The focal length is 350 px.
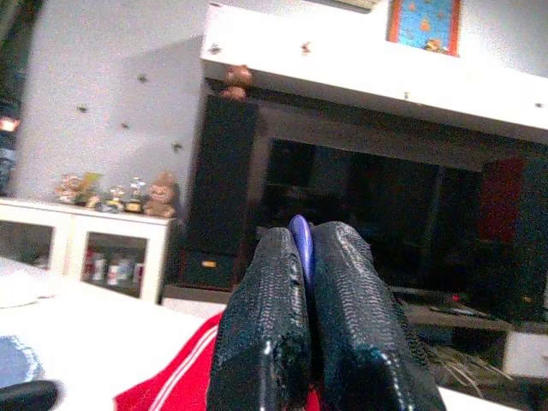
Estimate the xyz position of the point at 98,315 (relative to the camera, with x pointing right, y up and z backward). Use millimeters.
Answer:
(-392, -253, -768)

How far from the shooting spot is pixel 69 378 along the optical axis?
511mm

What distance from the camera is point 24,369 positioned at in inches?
20.00

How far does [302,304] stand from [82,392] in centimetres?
55.4

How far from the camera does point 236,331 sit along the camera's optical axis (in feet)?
0.198

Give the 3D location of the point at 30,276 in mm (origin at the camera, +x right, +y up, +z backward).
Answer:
(-673, -204, -951)

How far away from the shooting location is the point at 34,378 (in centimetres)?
48.8

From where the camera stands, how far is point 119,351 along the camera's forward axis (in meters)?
0.613

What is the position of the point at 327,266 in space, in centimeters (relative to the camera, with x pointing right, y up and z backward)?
(1.1, -1.3, -7.2)

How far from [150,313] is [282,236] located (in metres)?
0.830

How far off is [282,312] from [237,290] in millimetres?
13

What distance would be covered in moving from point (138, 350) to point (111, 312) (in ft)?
0.710

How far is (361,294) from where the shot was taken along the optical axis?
0.205 feet

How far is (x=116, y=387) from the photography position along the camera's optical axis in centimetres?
50.1

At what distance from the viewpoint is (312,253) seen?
0.079 meters

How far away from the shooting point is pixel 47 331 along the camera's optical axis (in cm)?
66.4

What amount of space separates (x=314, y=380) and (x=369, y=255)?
3.0cm
